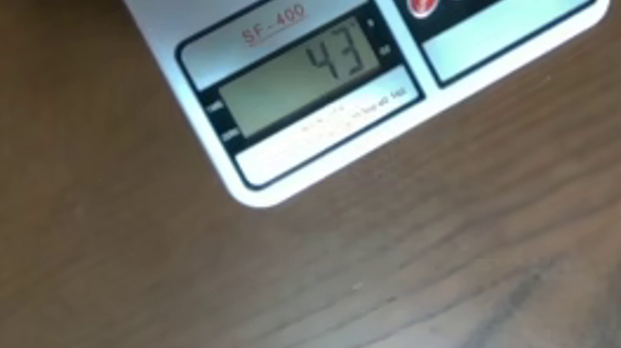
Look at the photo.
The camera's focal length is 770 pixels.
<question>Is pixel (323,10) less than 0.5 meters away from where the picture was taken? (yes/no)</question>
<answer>yes</answer>
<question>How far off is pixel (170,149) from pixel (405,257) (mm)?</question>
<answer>approx. 91 millimeters</answer>
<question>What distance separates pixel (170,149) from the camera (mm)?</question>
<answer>approx. 270 millimeters</answer>
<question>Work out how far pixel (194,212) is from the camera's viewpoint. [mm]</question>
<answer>approx. 270 millimeters</answer>
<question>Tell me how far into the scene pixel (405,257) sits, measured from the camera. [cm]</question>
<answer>approx. 27.5 centimeters</answer>
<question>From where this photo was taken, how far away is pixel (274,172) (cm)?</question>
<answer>approx. 25.6 centimeters</answer>
